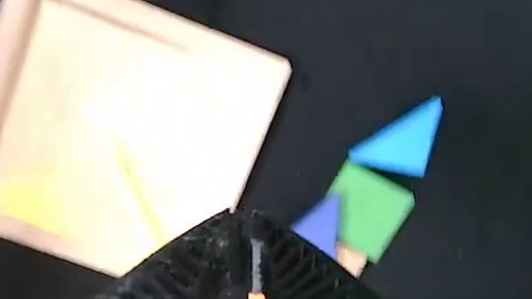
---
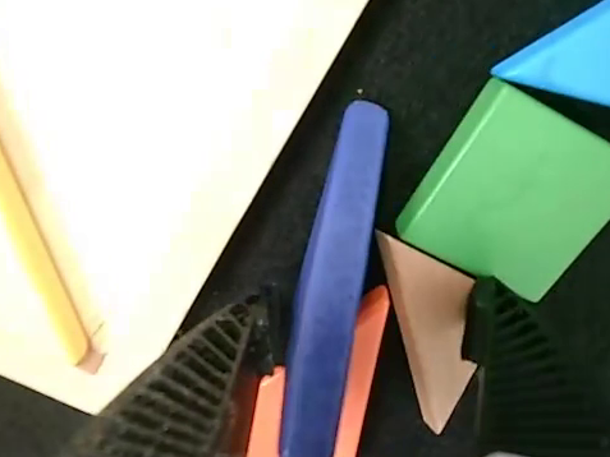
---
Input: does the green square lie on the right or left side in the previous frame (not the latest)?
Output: right
